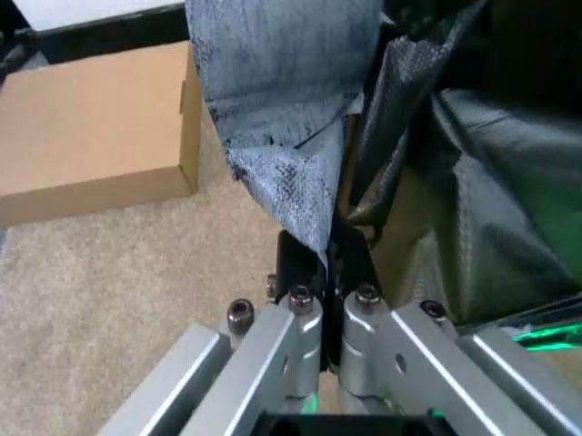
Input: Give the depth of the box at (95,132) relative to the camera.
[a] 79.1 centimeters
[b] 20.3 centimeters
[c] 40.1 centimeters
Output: [c] 40.1 centimeters
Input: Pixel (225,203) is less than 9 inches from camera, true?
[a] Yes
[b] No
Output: [b] No
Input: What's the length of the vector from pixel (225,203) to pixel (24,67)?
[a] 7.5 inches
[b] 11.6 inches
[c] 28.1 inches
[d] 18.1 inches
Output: [d] 18.1 inches
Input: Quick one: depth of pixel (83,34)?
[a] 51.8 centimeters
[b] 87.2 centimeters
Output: [a] 51.8 centimeters
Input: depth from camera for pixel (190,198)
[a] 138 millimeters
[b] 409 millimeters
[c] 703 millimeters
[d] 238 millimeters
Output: [b] 409 millimeters
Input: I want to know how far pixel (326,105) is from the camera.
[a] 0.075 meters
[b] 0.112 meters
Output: [b] 0.112 meters
